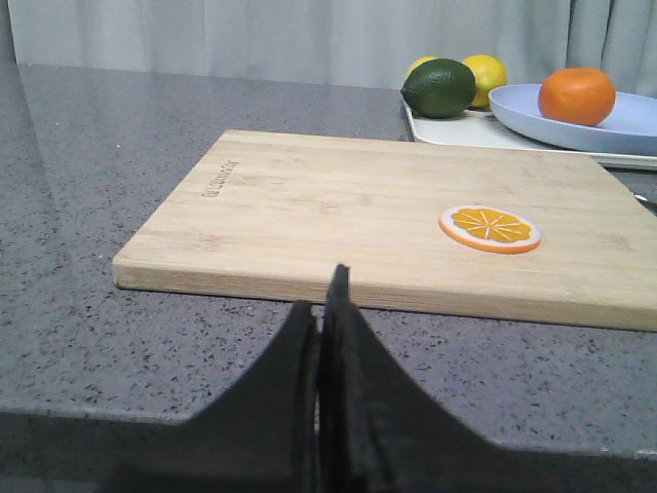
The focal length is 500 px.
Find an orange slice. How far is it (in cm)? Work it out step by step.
Position in the image: (485, 228)
Edges: (441, 218), (540, 240)
Apparent size = √((540 − 441)² + (240 − 218)²) = 101 px
Real size ≈ 5.7 cm
Distance = focal length × real size / apparent size = 500 × 5.7 / 101 = 28.2 cm
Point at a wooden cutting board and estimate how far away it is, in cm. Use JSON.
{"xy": [261, 221], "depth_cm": 30.3}
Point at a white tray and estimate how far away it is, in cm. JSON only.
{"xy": [477, 128], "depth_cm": 57.2}
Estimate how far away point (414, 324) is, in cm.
24.6
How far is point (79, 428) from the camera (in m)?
0.190
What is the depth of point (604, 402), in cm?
20.8
